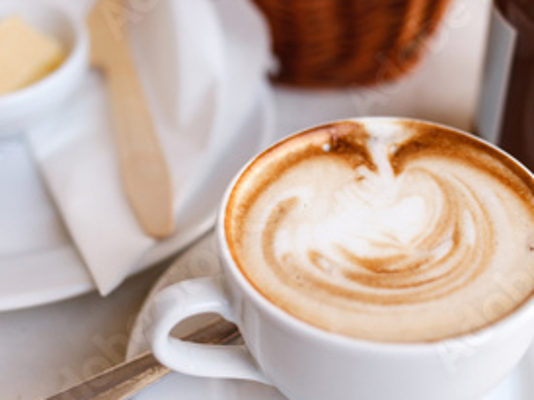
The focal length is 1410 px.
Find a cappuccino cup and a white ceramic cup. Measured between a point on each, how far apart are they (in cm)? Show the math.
Cappuccino cup: at (375, 274), depth ≈ 43.8 cm
White ceramic cup: at (343, 360), depth ≈ 41.4 cm
Difference across the image ≈ 2.6 cm
Depth difference = 43.8 − 41.4 = 2.4 cm
Straight-line distance = √(difference across the image² + depth difference²) = √(2.6² + 2.4²) = 3.5 cm
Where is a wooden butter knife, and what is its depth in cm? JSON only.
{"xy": [131, 118], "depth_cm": 58.1}
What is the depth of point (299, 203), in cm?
45.8
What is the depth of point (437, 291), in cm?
43.2
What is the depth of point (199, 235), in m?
0.529
